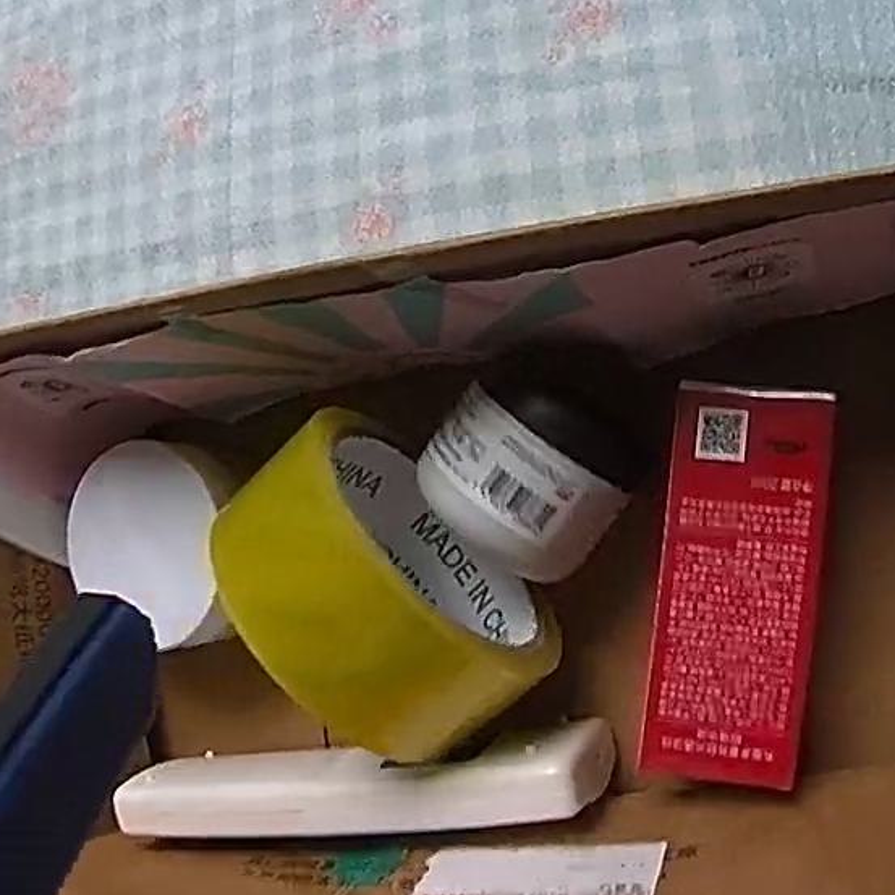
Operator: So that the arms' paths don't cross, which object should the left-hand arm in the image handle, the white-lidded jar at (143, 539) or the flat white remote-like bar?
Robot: the white-lidded jar
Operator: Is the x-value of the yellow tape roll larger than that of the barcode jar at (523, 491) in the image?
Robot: no
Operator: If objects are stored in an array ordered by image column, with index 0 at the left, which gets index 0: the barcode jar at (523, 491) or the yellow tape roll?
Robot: the yellow tape roll
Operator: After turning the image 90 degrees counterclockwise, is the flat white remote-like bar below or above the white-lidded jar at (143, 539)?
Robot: above
